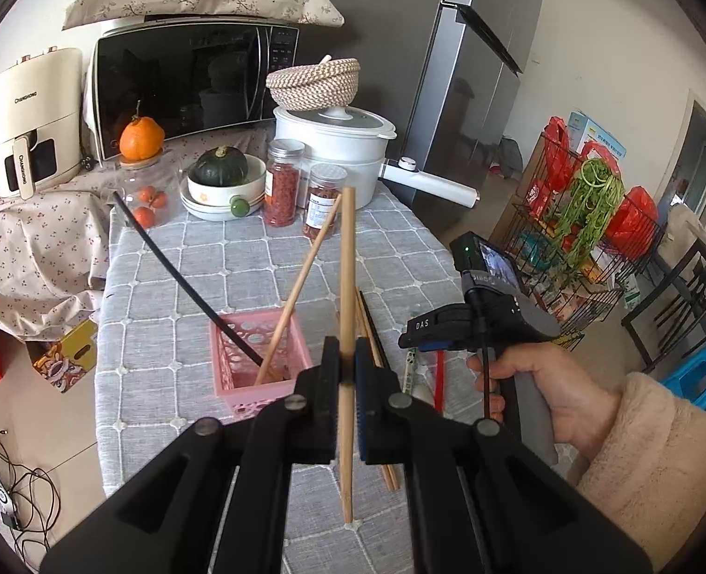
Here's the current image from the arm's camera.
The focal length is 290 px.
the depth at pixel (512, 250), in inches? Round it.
Approx. 26 in
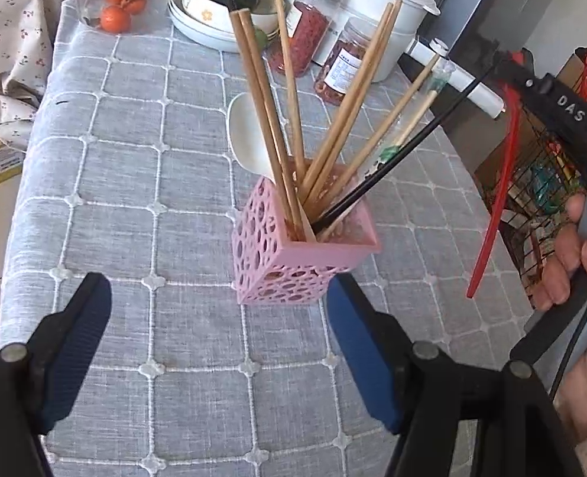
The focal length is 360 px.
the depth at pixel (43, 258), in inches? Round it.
Approx. 9 in
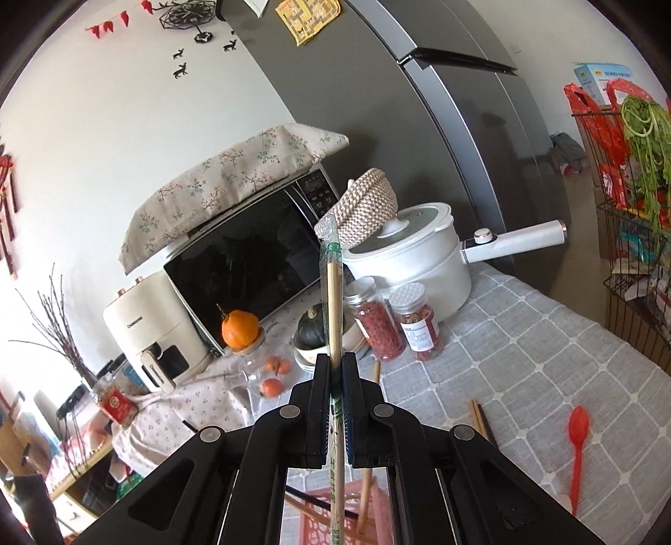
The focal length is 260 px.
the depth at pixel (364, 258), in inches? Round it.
Approx. 16 in
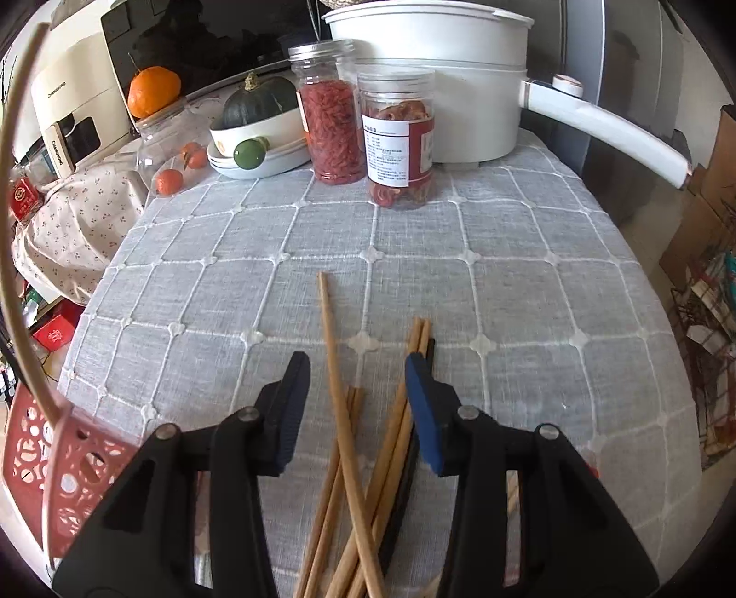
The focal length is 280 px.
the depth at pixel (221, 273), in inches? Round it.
Approx. 8 in
